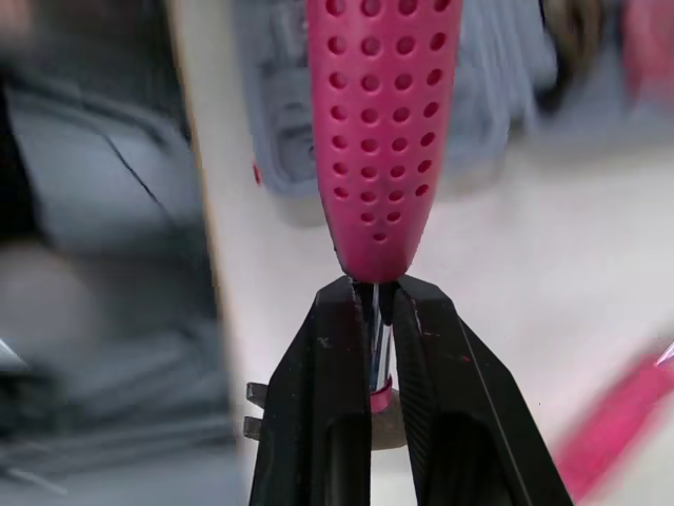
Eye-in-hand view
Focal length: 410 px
how far away is the hammer at [381, 128] from the camera in this shot
A: 60 millimetres B: 35 millimetres

A

please estimate depth for point [652, 446]
A: 192 millimetres B: 1913 millimetres C: 413 millimetres D: 889 millimetres

A

How far is point [293, 71] from where the picture was taken?
A: 298 millimetres B: 204 millimetres

B

From where this photo was taken, how far away is point [205, 216]?
A: 233 millimetres B: 127 millimetres

A

Distance of point [641, 23] from the lens?
A: 298 millimetres B: 182 millimetres

B

Check whether the distance from the camera to point [648, 421] exceeds 400 millimetres.
A: No B: Yes

A

What depth does the camera see point [222, 264] at?
A: 119 millimetres B: 63 millimetres C: 227 millimetres D: 433 millimetres

C

What depth does the camera see point [45, 269] at?
A: 309 millimetres B: 179 millimetres

A

